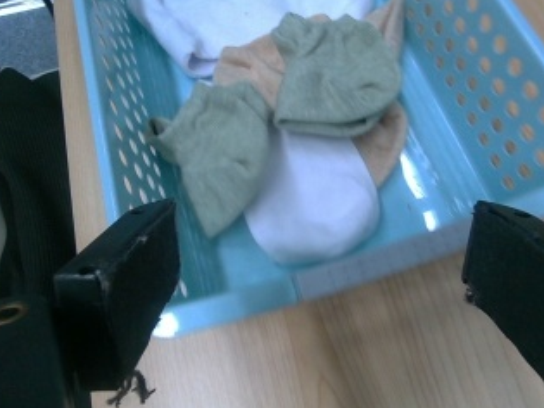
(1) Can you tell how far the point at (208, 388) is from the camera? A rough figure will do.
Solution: about 21 centimetres
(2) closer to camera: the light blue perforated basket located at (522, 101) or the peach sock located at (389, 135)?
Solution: the light blue perforated basket
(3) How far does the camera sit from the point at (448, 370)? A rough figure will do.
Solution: about 20 centimetres
